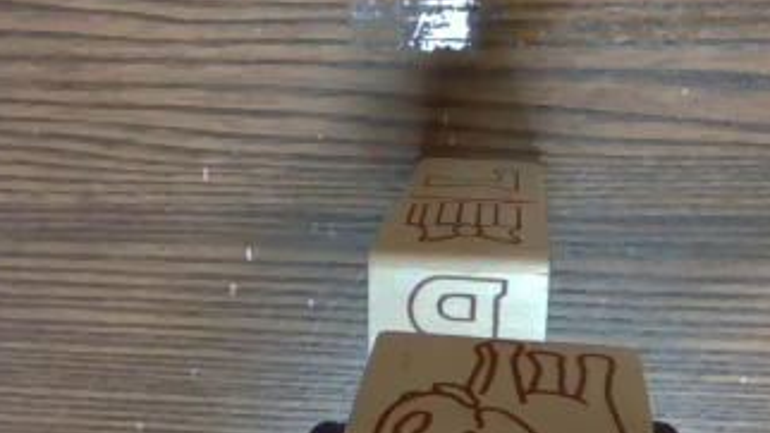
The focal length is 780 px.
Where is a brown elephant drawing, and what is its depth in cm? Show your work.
Pixel: (522, 422)
Edge pixels: (378, 419), (614, 409)
Span in pixels = √((614 - 378)² + (419 - 409)²) = 236 px
Actual span ≈ 2.5 cm
Depth = focal length · actual span / span in pixels = 780 · 2.5 / 236 = 8.3 cm
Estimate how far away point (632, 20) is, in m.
0.174
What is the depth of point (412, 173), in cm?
18.7
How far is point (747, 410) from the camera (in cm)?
20.1
